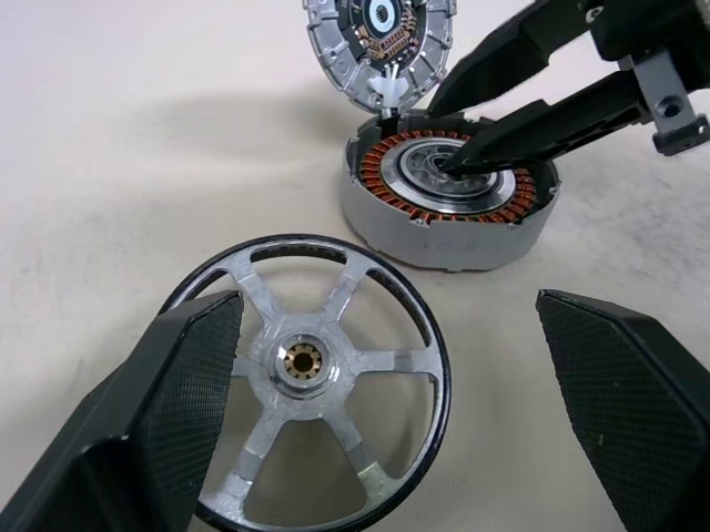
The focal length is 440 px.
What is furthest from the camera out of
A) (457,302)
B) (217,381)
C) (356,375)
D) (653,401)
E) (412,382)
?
(457,302)

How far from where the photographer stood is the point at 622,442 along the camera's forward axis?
0.072 meters

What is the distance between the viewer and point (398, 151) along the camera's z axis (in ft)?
0.645

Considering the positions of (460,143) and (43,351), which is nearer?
(43,351)

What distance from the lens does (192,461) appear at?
0.073 metres

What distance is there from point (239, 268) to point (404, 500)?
0.246 feet

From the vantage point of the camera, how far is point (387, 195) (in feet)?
0.567

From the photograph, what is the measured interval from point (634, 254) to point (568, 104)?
0.278 feet

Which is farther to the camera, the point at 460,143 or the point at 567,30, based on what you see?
the point at 460,143

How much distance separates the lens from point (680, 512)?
0.200ft

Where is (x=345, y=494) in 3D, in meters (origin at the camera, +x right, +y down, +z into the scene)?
(-0.002, 0.061, 0.118)

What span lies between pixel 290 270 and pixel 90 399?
110 mm

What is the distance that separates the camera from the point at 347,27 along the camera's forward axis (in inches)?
7.45

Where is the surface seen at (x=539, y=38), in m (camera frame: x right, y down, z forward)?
(0.069, -0.086, 0.161)

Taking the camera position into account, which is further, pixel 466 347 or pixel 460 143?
pixel 460 143

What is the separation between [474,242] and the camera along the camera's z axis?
0.165m

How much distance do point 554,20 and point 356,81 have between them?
0.080 m

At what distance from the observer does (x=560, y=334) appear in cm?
9.6

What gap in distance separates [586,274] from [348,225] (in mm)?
101

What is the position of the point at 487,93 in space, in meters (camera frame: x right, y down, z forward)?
(0.055, -0.072, 0.179)

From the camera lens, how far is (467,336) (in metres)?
0.155

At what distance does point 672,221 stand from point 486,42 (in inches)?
4.93

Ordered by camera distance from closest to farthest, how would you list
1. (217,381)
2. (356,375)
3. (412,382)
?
(217,381) → (356,375) → (412,382)
